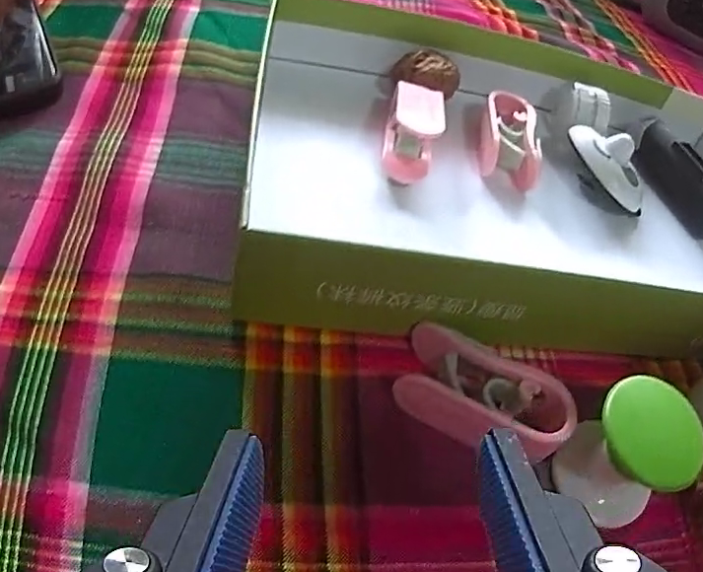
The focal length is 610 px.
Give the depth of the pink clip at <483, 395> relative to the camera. Roughly 0.156 m.
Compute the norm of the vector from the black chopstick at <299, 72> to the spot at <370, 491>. Not in frame.
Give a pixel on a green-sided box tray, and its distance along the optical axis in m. <518, 312>, 0.165 m
